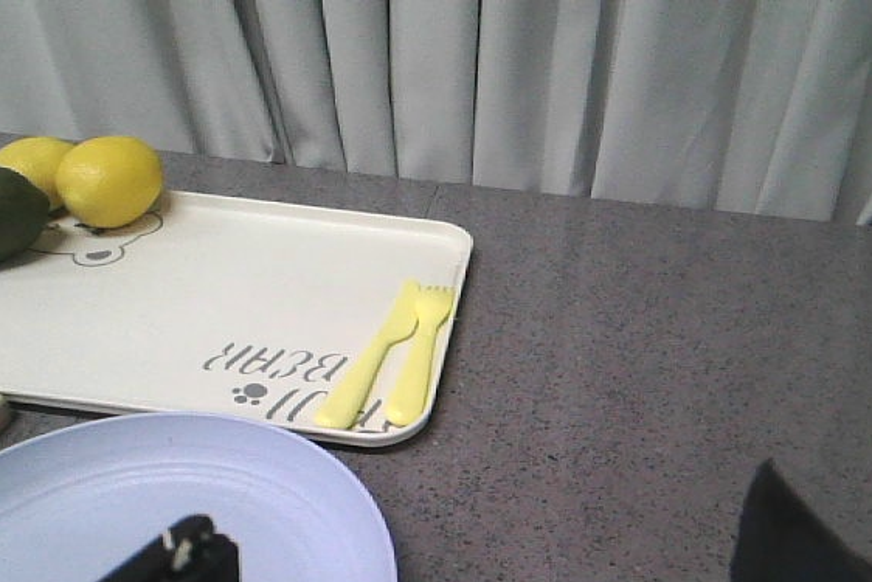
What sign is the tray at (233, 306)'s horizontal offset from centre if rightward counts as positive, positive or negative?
negative
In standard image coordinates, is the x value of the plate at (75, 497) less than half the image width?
yes
